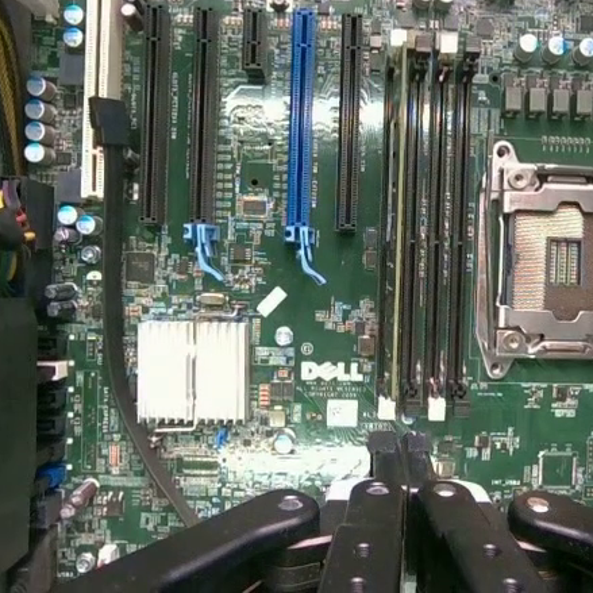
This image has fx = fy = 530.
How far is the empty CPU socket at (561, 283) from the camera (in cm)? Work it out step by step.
Real span ≈ 8.3 cm
Edge pixels: (561, 358), (563, 166)
Span in pixels = √((563 - 561)² + (358 - 166)²) = 192 px
Distance from the camera = focal length × real span / span in pixels = 530 × 8.3 / 192 = 22.9 cm
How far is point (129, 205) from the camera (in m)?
0.23
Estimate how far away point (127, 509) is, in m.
0.23
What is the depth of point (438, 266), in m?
0.23
